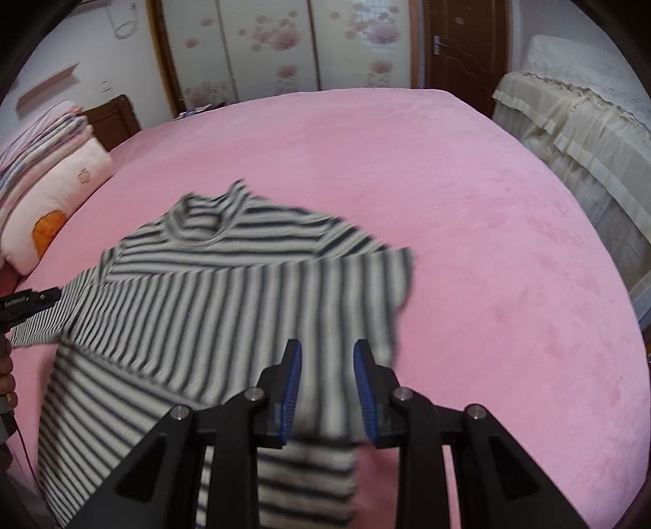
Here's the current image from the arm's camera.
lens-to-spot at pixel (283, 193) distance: 335 mm
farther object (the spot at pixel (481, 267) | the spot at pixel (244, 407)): the spot at pixel (481, 267)
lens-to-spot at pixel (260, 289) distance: 226 mm
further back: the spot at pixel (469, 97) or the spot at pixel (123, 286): the spot at pixel (469, 97)
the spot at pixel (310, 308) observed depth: 207 mm
